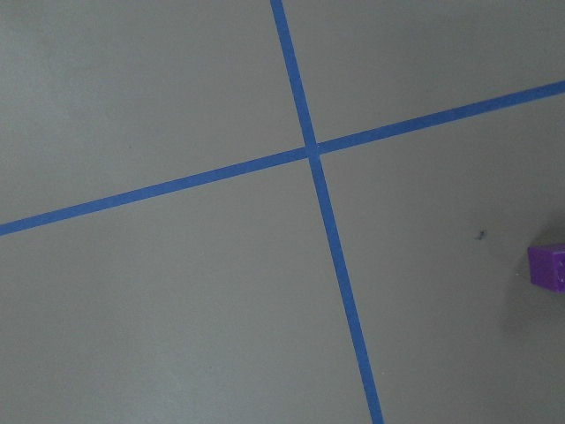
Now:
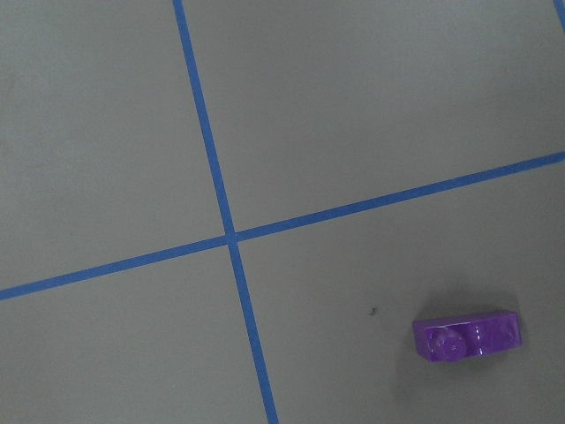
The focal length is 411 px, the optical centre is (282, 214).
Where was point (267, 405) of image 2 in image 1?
[354, 335]
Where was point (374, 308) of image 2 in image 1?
[482, 231]
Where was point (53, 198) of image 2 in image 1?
[108, 107]
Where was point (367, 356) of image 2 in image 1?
[472, 285]
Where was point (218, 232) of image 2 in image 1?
[297, 144]
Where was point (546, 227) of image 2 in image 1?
out of view
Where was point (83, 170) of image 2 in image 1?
[140, 74]
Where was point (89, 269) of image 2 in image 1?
[153, 187]
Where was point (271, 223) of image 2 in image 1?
[359, 131]
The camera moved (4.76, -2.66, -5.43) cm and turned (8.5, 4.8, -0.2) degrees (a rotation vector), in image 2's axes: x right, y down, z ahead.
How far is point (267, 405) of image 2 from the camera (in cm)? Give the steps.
Match in image 1: (354, 335)
Lens distortion: small
With the camera's turn undone = (354, 335) rotated by (-8.5, -4.8, 0.2) degrees = (321, 403)
Shift in x = 321 - 267 = 54 px
Pixels from centre = 321 - 282 = 39 px
Depth = (focal length · move right - pixels from centre · move ahead) / shift = (411 · 4.76 - 39 · (-5.43)) / 54 = (1956.36 - (-211.77)) / 54 = 2168.13 / 54 = 40.2 cm
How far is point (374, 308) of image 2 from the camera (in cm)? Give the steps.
Match in image 1: (482, 231)
Lens distortion: small
With the camera's turn undone = (482, 231) rotated by (-8.5, -4.8, 0.2) degrees = (444, 292)
Shift in x = 444 - 374 = 70 px
Pixels from centre = 444 - 282 = 162 px
Depth = (focal length · move right - pixels from centre · move ahead) / shift = (411 · 4.76 - 162 · (-5.43)) / 70 = (1956.36 - (-879.66)) / 70 = 2836.02 / 70 = 40.5 cm
